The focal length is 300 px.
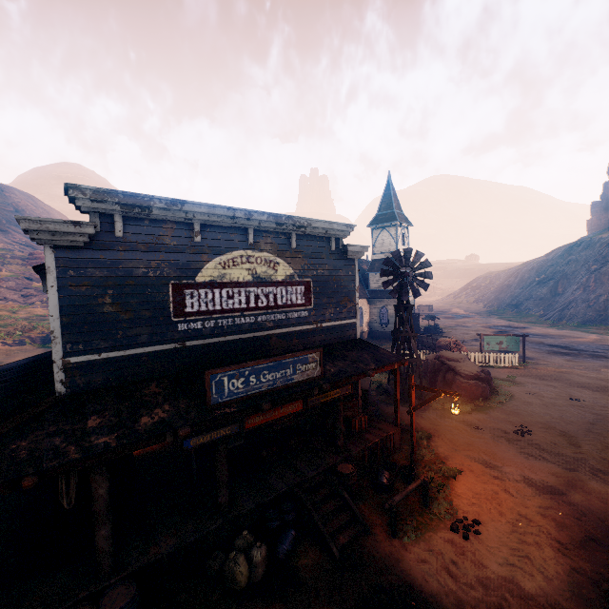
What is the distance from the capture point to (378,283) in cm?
3619

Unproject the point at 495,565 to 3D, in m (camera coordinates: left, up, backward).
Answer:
(-4.39, -6.00, -7.00)

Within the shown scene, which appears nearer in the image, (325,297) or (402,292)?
(325,297)

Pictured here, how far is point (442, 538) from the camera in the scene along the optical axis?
7824 mm

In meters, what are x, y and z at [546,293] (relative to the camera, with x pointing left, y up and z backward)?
(-42.57, 1.92, -53.53)

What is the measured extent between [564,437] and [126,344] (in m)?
16.5

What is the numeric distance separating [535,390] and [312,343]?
49.6 ft

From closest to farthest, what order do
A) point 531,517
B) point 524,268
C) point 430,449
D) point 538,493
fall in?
point 531,517
point 538,493
point 430,449
point 524,268

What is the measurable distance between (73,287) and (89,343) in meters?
1.35

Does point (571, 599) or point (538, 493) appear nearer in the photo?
point (571, 599)

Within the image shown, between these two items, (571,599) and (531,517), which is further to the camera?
(531,517)

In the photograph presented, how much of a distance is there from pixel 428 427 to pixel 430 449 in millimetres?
1699

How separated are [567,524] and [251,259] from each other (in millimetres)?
11465

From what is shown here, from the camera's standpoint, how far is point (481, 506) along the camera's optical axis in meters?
8.85

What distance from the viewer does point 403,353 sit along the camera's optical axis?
56.2 feet

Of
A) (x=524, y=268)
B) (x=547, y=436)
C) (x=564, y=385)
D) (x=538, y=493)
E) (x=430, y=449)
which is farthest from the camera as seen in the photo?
(x=524, y=268)

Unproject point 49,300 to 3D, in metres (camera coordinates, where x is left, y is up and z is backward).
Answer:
(5.59, 0.09, -6.69)

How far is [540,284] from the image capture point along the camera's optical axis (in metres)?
57.1

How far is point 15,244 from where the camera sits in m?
51.4

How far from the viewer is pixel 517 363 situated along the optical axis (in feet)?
74.7

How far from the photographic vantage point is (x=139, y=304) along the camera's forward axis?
25.6ft

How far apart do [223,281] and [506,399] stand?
16.6 m

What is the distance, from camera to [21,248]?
50.8m
